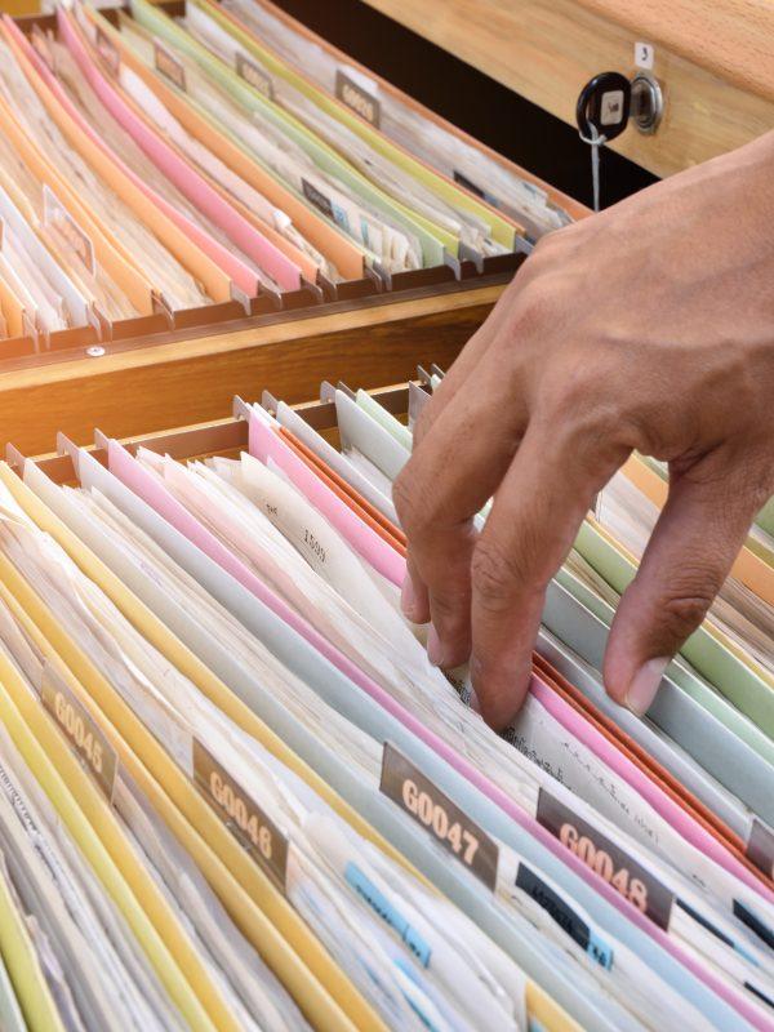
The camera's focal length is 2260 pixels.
Q: Length of the file label tab @ column 606, row 859 (longest side)? Tell me briefly.
A: Roughly 6 cm at its longest.
Q: In three-dimensional space, how far apart are the file label tab @ column 606, row 859 and the blue sticky tab @ column 387, row 912? Tell me briefly.
A: approx 7 cm
